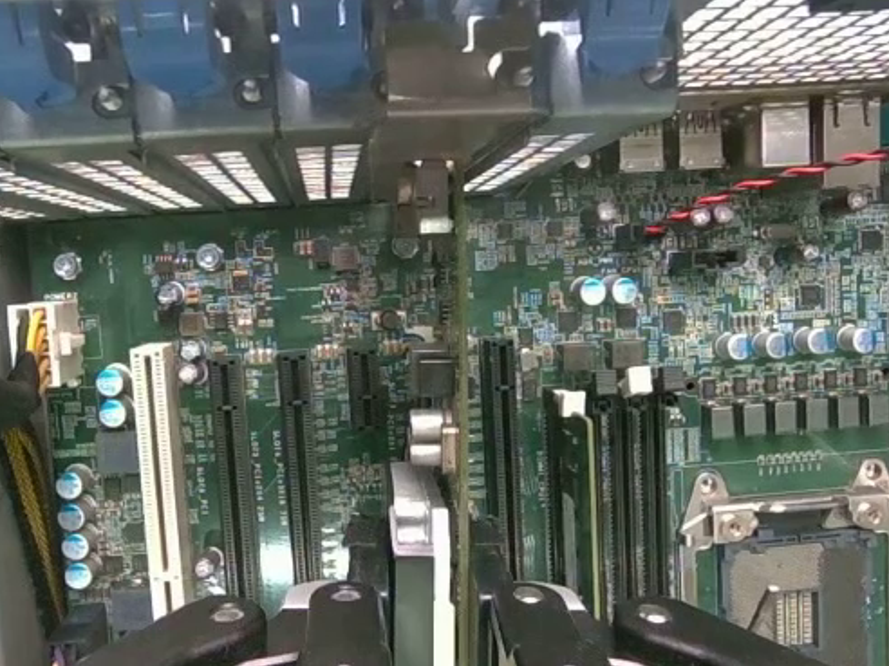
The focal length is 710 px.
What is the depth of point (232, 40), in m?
0.104
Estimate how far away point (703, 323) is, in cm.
22.7
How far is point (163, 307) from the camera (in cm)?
21.3
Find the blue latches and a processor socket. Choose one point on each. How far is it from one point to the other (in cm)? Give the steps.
Blue latches: pixel (167, 51), depth ≈ 9.3 cm
Processor socket: pixel (790, 574), depth ≈ 23.2 cm
Gap across the image ≈ 20.2 cm
Depth gap = 23.2 − 9.3 = 13.9 cm
Distance = √(gap across the image² + depth gap²) = √(20.2² + 13.9²) = 24.5 cm
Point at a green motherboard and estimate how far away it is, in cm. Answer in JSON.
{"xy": [257, 313], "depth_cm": 21.7}
